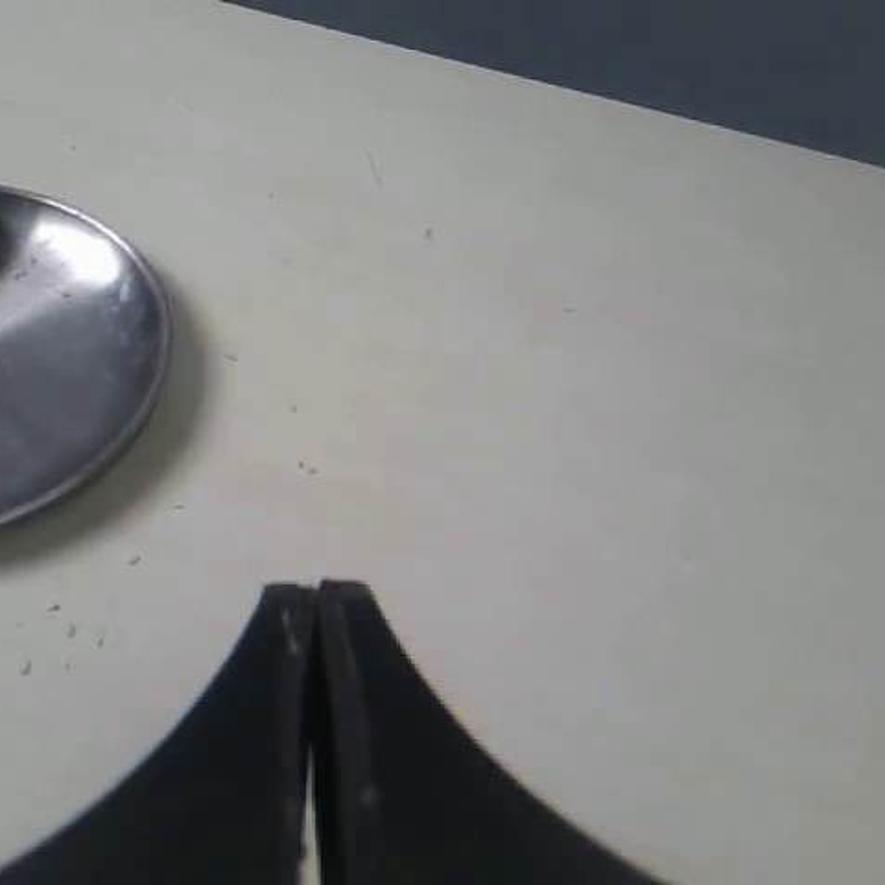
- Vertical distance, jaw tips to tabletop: 8.2 inches
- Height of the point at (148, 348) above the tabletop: 0.6 inches
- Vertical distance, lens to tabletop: 12.6 inches
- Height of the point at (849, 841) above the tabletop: 0.0 inches
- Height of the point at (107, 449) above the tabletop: 0.7 inches
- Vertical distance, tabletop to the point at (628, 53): 1.2 inches
